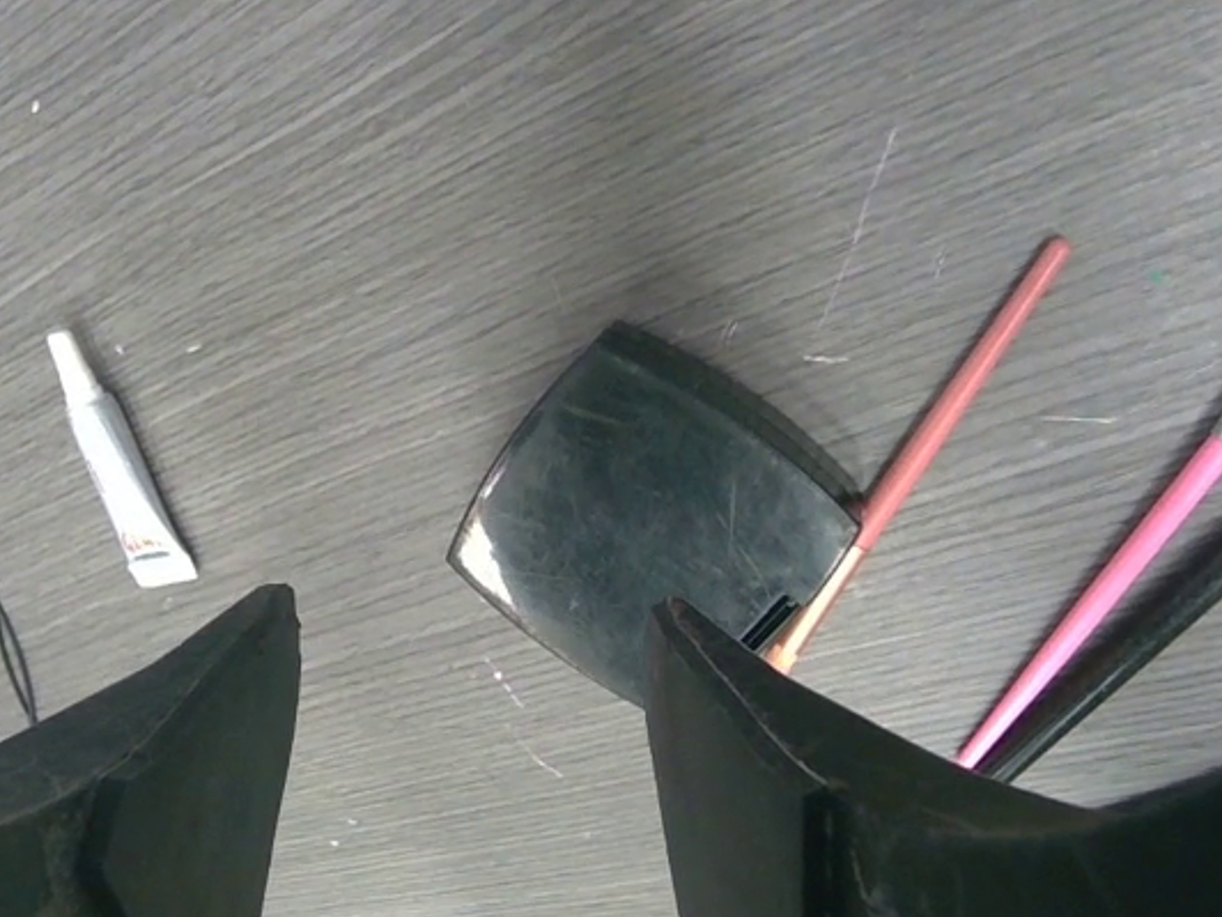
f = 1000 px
- distance from camera to the white tube located at (129, 495)?
- 254mm.
- Looking at the black compact located at (664, 495), how wide is it?
- 64mm.
- How far away from the viewer does the black compact located at (664, 495) sit?
- 193mm.
- How much distance separates the camera from the red pencil located at (926, 437)?
- 189mm.
